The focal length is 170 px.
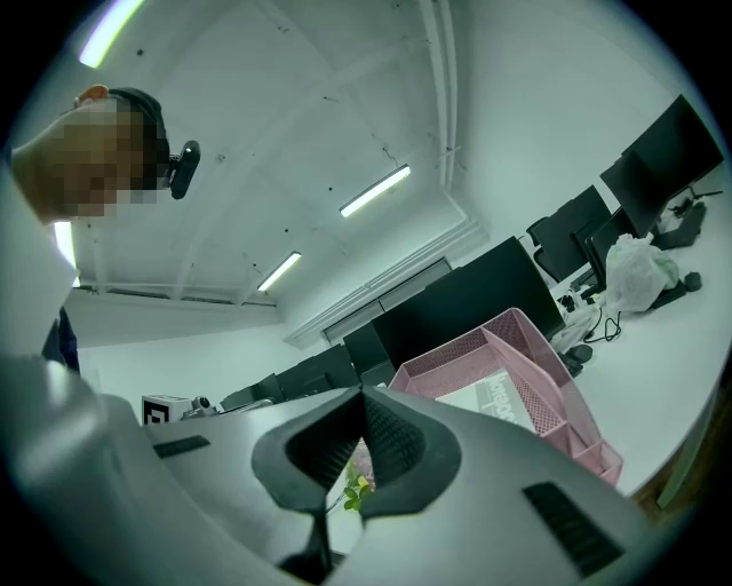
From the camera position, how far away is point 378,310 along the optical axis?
3728 mm

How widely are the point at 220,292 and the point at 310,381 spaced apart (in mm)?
3386

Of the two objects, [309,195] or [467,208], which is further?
[467,208]

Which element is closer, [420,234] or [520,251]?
[520,251]

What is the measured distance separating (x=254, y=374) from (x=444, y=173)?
495.4cm

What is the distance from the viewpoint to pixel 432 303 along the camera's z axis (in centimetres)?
48.3

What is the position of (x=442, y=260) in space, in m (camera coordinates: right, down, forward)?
(1.526, -0.729, 3.311)

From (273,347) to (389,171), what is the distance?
4.21 m

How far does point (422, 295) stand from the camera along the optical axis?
497mm

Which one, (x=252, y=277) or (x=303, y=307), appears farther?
(x=303, y=307)

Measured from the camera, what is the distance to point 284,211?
7.729 feet

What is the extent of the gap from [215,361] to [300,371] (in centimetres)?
261.1

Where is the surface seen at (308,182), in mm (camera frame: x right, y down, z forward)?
(-828, -1611, 2127)

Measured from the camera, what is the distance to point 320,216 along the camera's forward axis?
2.82 meters

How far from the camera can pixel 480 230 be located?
292.3 cm

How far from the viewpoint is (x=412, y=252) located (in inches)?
117.51

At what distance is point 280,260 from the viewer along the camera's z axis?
10.720ft

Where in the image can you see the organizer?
(549, 372)
